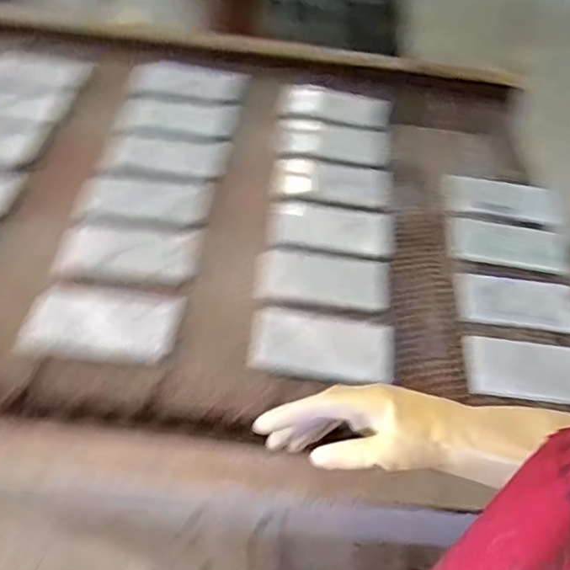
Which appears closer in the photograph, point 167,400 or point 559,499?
point 559,499

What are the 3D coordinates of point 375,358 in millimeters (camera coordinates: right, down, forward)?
(111, 90, 705)

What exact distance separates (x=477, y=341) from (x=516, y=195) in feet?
1.58

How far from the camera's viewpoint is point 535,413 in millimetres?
479

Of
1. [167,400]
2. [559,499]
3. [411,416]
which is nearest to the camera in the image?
[559,499]

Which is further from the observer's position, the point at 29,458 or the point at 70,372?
the point at 70,372

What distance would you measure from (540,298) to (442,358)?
238 mm

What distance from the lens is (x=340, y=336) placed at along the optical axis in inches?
28.18

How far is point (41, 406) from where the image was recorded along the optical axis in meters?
0.65

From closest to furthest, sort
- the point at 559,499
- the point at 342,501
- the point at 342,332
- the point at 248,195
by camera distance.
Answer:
the point at 559,499
the point at 342,501
the point at 342,332
the point at 248,195

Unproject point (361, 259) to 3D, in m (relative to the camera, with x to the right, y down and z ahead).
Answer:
(0.113, -0.037, 0.851)

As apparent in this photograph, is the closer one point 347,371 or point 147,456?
point 147,456

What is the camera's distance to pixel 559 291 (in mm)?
877

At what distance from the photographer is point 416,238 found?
93.1cm

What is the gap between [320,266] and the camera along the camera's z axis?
0.83 m

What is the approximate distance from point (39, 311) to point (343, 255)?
414mm

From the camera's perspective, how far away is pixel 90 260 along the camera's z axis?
797 mm

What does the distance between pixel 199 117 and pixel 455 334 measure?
72.6cm

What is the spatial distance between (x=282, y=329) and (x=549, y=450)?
38.1 cm

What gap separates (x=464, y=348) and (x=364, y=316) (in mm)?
138

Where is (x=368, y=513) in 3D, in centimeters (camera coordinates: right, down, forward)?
(8.6, 23.5, 58.7)

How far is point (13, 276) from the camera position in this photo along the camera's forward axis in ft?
2.47

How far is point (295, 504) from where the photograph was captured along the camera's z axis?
0.59m
